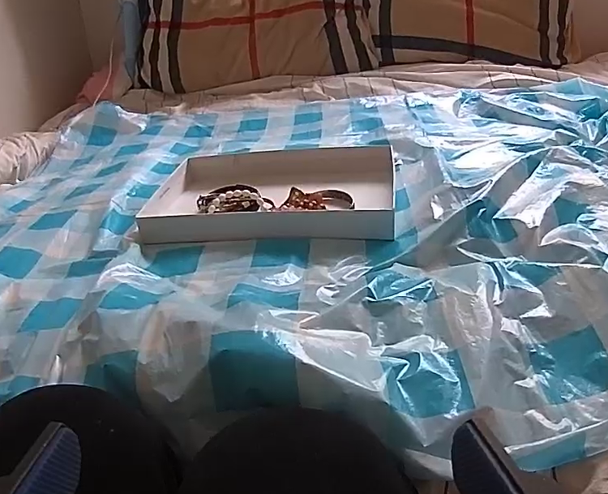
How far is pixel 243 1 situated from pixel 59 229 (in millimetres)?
882

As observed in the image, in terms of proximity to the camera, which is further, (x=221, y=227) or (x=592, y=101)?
(x=592, y=101)

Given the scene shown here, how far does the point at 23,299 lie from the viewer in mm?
451

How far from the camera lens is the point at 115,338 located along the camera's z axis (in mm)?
342

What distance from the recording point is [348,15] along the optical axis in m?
1.195

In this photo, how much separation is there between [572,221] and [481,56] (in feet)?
2.772

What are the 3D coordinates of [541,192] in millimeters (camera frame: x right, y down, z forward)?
(264, -65, 508)

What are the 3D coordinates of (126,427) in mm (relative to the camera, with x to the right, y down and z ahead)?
(-104, 105, 267)

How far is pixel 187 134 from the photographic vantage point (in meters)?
1.000

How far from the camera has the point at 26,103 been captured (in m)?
1.181

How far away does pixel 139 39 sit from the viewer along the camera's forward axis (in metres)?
1.253

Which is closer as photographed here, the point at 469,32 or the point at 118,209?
the point at 118,209

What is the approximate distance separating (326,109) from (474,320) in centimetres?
75.5

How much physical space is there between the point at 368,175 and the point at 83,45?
126.3 centimetres

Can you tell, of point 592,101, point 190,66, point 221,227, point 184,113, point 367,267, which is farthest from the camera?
point 190,66

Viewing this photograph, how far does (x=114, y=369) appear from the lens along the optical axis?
1.064 feet

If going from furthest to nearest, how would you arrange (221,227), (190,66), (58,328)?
(190,66) → (221,227) → (58,328)

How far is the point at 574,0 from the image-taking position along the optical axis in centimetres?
116.7

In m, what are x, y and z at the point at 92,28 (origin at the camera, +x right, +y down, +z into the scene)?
(-0.683, -0.742, 1.438)

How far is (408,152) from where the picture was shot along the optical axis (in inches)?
27.19

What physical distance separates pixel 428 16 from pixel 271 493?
123.3cm

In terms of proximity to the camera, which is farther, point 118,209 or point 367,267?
point 118,209

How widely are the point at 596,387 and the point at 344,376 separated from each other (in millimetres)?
168
